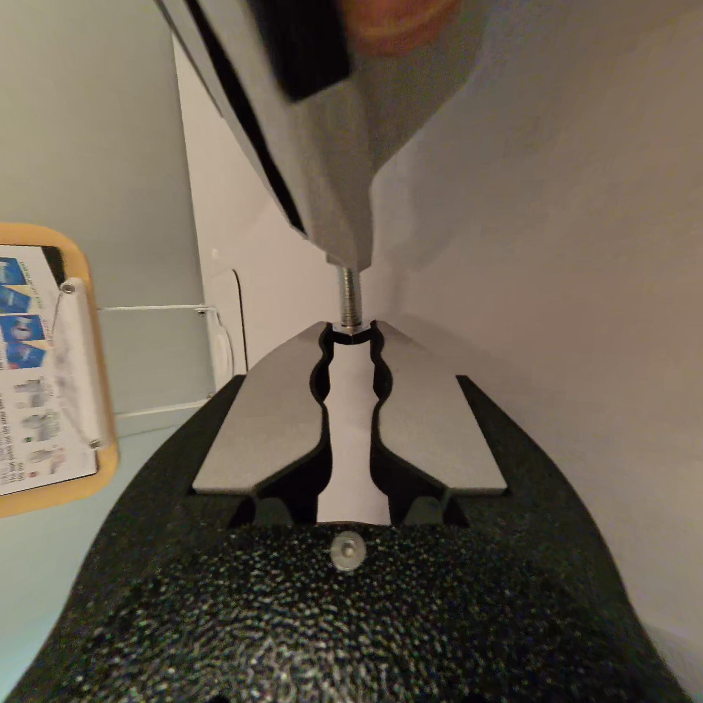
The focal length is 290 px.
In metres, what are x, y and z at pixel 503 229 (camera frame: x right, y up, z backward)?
(0.055, 0.045, -0.107)

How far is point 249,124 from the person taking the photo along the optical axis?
88mm

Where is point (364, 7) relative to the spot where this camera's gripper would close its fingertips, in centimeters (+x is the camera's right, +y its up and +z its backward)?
(0.2, 5.0, 9.3)

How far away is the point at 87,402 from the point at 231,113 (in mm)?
409

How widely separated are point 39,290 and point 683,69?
50.4 centimetres

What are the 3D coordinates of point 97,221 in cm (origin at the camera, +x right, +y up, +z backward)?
(-37.1, 19.0, -43.1)

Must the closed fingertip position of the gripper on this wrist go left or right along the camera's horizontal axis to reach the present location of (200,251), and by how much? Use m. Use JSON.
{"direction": "left", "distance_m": 0.249}

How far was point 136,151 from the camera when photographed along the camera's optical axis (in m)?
0.456

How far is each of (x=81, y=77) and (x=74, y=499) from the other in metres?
0.575

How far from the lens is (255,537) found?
0.169 ft

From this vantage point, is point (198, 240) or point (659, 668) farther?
point (198, 240)

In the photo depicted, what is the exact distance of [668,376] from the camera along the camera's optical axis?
78 mm

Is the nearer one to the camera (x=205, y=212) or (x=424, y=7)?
(x=424, y=7)

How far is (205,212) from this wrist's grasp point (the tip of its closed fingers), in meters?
0.406

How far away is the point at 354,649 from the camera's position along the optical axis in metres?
0.040

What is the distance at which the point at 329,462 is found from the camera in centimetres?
7.9

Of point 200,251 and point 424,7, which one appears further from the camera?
point 200,251

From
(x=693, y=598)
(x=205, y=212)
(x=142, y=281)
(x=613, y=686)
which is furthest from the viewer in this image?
(x=142, y=281)

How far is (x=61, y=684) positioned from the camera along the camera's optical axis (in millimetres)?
38

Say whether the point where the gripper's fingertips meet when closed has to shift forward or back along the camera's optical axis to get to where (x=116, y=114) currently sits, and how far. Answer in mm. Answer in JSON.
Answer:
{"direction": "forward", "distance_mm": 297}

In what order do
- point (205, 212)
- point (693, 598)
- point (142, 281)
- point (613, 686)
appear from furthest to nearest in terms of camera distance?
point (142, 281) → point (205, 212) → point (693, 598) → point (613, 686)

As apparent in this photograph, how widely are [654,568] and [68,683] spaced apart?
0.435 feet

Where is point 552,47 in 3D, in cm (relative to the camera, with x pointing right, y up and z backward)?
(6.2, 9.3, -9.0)

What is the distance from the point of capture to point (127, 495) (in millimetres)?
62

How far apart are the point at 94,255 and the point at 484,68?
1.751ft

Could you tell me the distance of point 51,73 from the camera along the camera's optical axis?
0.399 metres

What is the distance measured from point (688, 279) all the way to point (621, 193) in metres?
0.028
